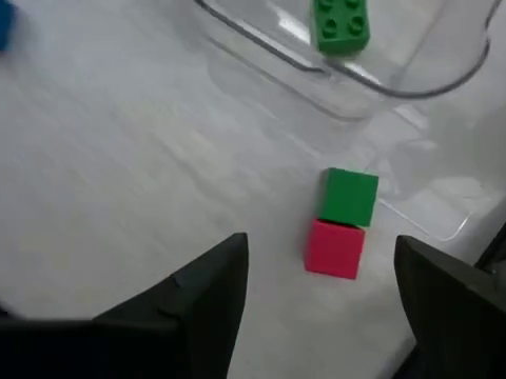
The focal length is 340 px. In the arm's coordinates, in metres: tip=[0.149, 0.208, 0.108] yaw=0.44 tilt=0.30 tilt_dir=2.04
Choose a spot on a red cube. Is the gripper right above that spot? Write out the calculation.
Red cube: at (334, 240)
Going straight down, the gripper lands at: (311, 207)
Error right in the picture ≈ 0.012 m
Error up in the picture ≈ -0.015 m
Picture right, in the arm's axes = (cos(yaw), sin(yaw)) = (cos(0.44), sin(0.44)) = (0.905, 0.426)
Picture up, in the arm's axes = (-sin(yaw), cos(yaw)) = (-0.426, 0.905)
Move = error right × picture right + error up × picture up = 0.012 × (0.905, 0.426) + (-0.015) × (-0.426, 0.905) = (0.017, -0.008) m
New position = tip + move = (0.149, 0.208) + (0.017, -0.008) = (0.166, 0.200) m
Distance to move = √(0.017² + (-0.008)²) = 0.019 m
Lined up (within 0.02 m)? 0.019 < 0.02, so yes
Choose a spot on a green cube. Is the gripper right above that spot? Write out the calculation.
Green cube: at (349, 198)
Going straight down, the gripper lands at: (311, 207)
Error right in the picture ≈ 0.020 m
Error up in the picture ≈ 0.009 m
Picture right, in the arm's axes = (cos(yaw), sin(yaw)) = (cos(0.44), sin(0.44)) = (0.905, 0.426)
Picture up, in the arm's axes = (-sin(yaw), cos(yaw)) = (-0.426, 0.905)
Move = error right × picture right + error up × picture up = 0.020 × (0.905, 0.426) + 0.009 × (-0.426, 0.905) = (0.014, 0.017) m
New position = tip + move = (0.149, 0.208) + (0.014, 0.017) = (0.163, 0.225) m
Distance to move = √(0.014² + 0.017²) = 0.022 m
Lined up (within 0.02 m)? 0.022 ≥ 0.02, so no
